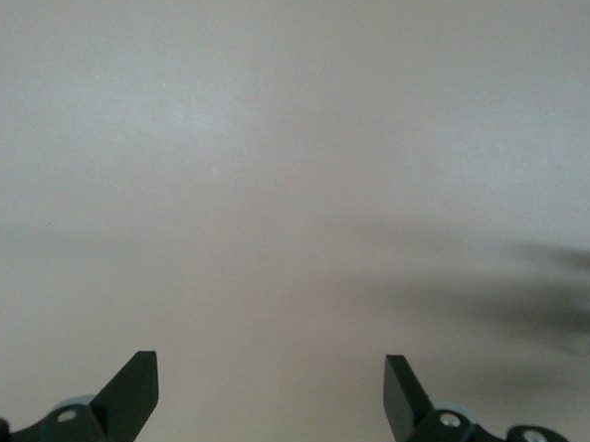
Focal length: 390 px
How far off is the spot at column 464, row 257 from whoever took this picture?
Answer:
0.58 metres
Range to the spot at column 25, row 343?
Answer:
0.61 metres
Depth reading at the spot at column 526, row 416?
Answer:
0.61 metres
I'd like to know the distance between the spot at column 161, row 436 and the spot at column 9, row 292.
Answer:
0.33 metres
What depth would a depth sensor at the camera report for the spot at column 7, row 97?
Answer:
0.56 metres
